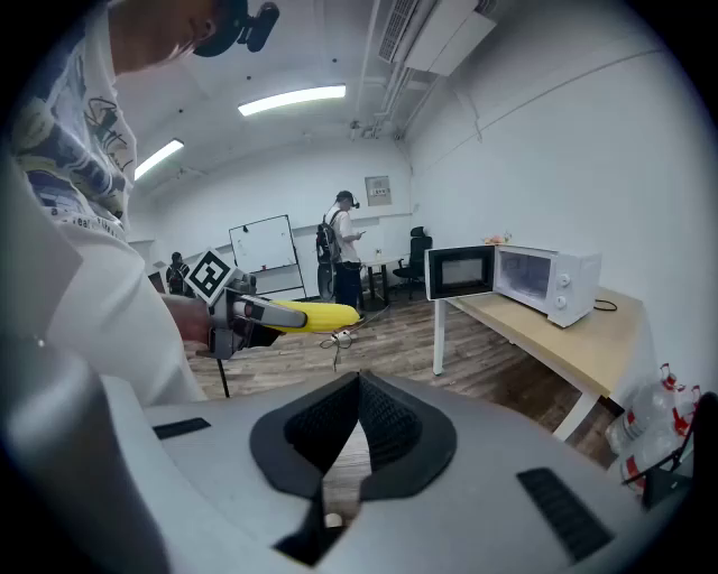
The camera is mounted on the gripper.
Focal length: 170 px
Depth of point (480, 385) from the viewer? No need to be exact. 100 centimeters
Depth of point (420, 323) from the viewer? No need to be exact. 200 centimeters
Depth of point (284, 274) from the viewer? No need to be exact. 302 centimeters
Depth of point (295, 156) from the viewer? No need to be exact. 258 centimeters
